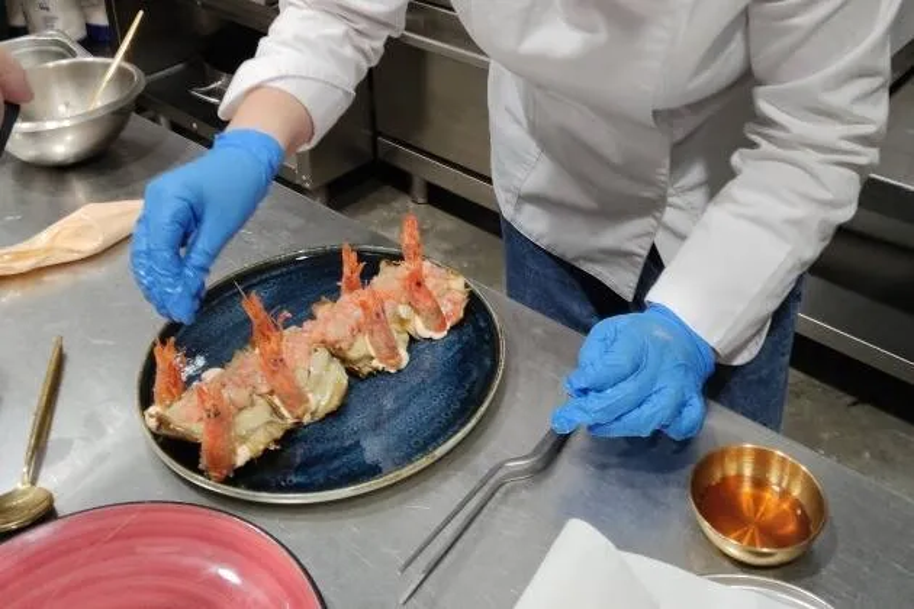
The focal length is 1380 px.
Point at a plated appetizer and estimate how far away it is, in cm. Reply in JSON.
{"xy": [303, 357], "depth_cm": 112.8}
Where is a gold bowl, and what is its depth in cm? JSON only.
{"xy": [758, 503], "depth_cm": 100.4}
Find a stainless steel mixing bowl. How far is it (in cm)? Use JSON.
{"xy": [70, 110], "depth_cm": 146.6}
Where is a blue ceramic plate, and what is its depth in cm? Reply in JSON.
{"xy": [372, 403], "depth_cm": 111.1}
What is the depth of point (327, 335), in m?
1.14
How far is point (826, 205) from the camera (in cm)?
108.6
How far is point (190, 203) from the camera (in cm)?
113.6
